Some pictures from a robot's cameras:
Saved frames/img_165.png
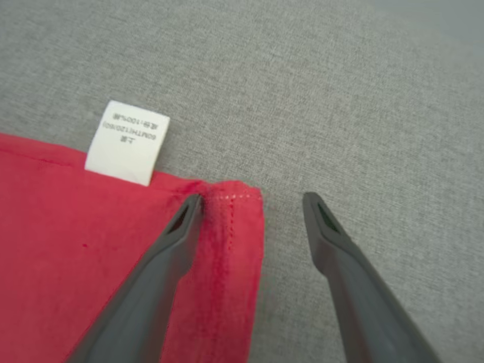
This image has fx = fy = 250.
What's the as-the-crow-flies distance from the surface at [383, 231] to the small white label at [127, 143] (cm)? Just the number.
12.5

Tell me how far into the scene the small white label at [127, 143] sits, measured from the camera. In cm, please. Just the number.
10.7

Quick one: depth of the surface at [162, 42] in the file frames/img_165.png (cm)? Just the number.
13.8

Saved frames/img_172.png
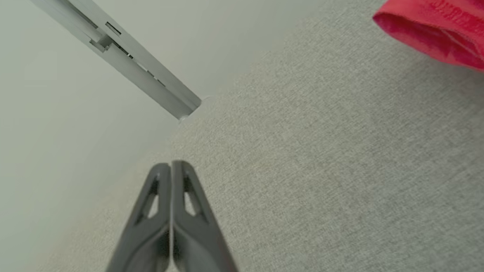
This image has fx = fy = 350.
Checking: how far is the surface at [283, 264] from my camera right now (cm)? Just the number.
22.0

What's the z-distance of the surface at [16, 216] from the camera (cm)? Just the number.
87.5

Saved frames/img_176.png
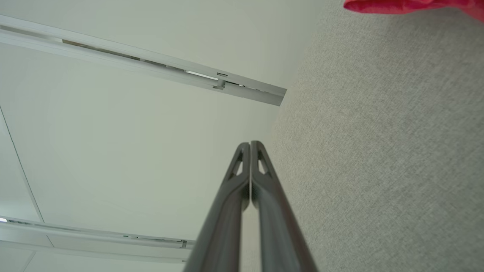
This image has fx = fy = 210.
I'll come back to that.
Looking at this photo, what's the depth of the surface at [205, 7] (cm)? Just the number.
59.5

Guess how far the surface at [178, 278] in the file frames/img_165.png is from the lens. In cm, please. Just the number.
8.0

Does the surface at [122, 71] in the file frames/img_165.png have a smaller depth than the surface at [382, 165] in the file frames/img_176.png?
Yes

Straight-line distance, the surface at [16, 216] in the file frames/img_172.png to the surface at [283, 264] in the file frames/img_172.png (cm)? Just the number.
94.4

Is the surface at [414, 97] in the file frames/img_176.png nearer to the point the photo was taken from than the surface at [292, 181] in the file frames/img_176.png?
Yes

